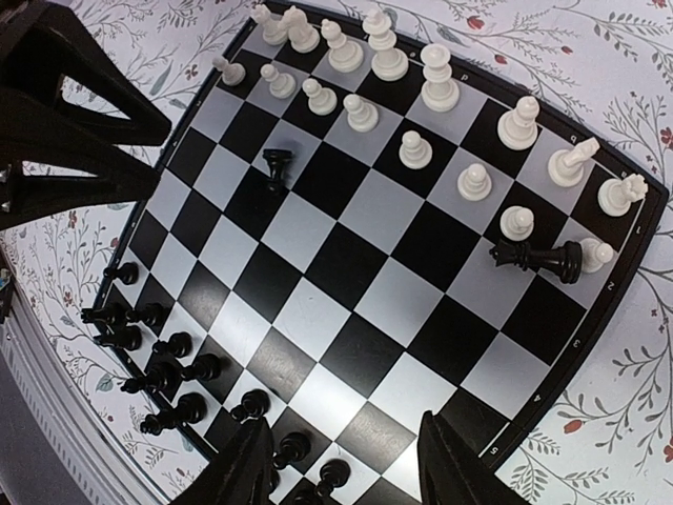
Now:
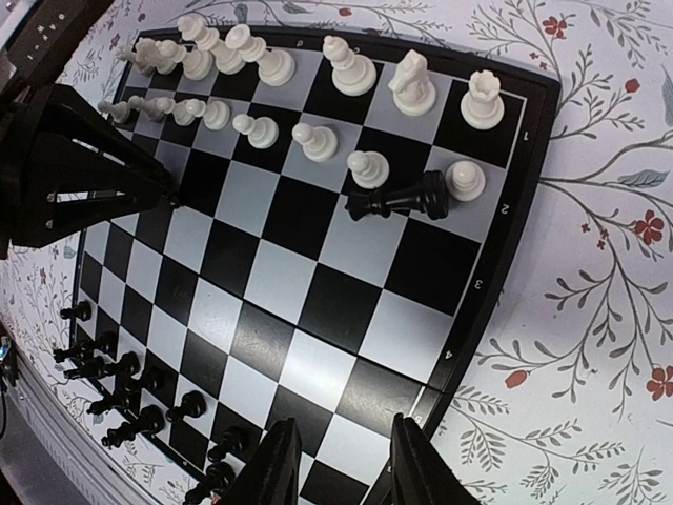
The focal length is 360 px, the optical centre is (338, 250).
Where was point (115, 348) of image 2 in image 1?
[162, 323]
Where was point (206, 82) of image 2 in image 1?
[351, 77]
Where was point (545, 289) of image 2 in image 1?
[613, 356]
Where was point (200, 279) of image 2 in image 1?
[303, 279]
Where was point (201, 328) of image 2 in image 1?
[290, 329]
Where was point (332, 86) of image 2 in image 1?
[494, 133]
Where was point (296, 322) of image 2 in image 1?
[406, 345]
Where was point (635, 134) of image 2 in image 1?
out of view
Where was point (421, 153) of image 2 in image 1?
[558, 220]
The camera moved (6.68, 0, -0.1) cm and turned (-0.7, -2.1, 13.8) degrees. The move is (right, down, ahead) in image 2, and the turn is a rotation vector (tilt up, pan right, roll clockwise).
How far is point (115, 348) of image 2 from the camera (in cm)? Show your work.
Same point in image 1: (162, 323)
Lens distortion: too large to triangulate
Depth by eye ≈ 21.7 cm
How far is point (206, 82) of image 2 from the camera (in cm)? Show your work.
Same point in image 1: (351, 77)
Lens distortion: too large to triangulate
Depth by eye ≈ 18.1 cm
